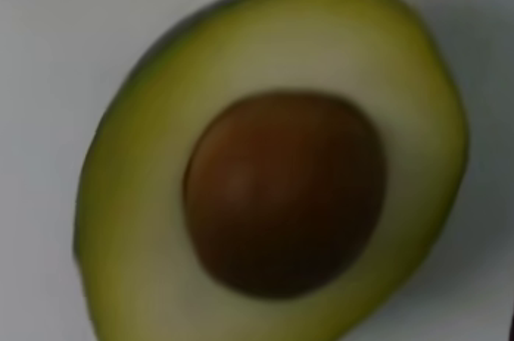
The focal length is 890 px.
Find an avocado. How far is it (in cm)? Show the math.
Position in the image: (274, 163)
Opposite edges: (73, 243), (463, 113)
Apparent size = √((463 − 73)² + (243 − 113)²) = 411 px
Physical size ≈ 7.8 cm
Depth = focal length × physical size / apparent size = 890 × 7.8 / 411 = 16.9 cm
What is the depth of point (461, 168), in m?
0.168
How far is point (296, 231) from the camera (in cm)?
15.7
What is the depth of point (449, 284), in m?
0.208
